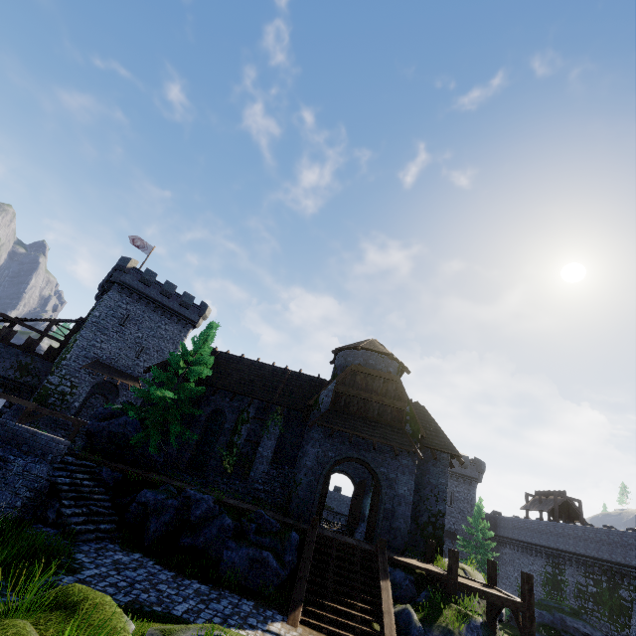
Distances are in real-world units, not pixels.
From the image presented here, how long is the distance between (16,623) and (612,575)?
43589 mm

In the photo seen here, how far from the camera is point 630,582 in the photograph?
27.0 meters

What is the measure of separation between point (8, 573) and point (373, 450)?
14784 mm

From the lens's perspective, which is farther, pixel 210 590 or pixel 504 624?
pixel 504 624

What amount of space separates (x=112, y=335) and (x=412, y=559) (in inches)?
1358

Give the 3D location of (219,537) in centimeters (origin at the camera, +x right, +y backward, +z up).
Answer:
(-377, -1214, -837)

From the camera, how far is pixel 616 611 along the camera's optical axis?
2756cm

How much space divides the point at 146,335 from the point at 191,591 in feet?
106

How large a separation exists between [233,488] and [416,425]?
11.7 metres

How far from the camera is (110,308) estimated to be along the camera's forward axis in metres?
34.9

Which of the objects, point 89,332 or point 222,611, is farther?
point 89,332

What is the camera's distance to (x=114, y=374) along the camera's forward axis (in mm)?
33688

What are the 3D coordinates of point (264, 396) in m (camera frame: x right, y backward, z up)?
(-3.69, -22.06, -5.41)

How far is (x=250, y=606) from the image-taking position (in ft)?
32.1

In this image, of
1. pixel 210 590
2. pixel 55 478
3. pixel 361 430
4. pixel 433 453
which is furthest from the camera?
pixel 433 453

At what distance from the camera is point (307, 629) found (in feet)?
31.2

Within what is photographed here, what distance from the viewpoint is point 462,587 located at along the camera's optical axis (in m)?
12.9

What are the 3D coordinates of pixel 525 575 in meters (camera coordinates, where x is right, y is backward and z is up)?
(8.54, -13.11, -10.63)

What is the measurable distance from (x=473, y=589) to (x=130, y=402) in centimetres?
1991

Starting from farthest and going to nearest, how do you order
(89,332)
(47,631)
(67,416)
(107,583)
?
(89,332), (67,416), (107,583), (47,631)

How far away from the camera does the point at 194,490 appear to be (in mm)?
13305

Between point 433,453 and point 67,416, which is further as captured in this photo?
point 67,416

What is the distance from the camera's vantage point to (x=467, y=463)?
48906mm
